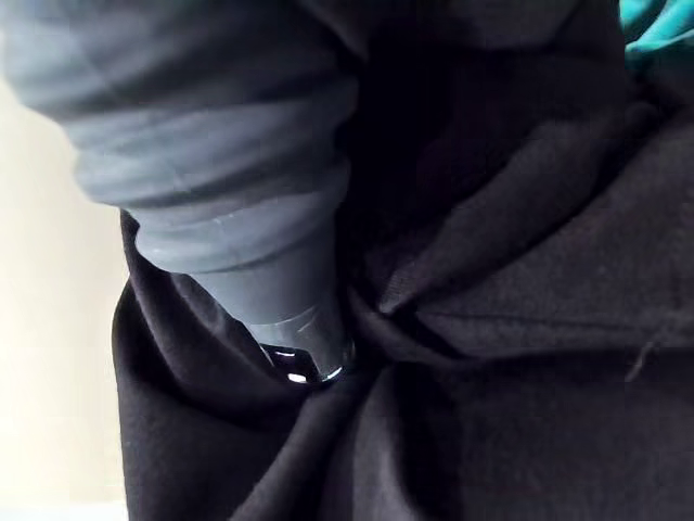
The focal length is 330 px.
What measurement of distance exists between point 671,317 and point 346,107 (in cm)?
7.3

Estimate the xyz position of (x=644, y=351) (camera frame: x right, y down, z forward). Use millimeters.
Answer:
(61, 16, 65)

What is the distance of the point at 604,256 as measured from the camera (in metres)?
0.072

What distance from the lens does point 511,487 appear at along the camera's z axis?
6.8 centimetres

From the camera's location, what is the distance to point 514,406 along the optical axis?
0.072 meters

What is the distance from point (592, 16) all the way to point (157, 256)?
0.099 m

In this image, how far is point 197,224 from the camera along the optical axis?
0.061 meters

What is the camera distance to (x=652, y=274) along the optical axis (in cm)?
6.5

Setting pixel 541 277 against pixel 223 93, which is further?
pixel 541 277

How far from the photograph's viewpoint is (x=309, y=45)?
49 mm

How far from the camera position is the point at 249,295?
7.0 centimetres

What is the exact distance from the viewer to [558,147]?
0.233 ft

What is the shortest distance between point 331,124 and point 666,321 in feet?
0.242

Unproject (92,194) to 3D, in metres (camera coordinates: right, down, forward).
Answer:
(-0.046, -0.014, 0.060)

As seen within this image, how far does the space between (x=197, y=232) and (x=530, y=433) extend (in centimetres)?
8.0

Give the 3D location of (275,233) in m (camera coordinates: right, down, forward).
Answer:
(-0.012, -0.007, 0.062)

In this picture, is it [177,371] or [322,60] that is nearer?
[322,60]

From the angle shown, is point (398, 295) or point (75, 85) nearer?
point (75, 85)

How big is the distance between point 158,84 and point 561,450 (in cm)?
9.6

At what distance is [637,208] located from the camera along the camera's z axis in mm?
73

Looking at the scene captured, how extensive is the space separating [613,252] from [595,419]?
3.6 centimetres
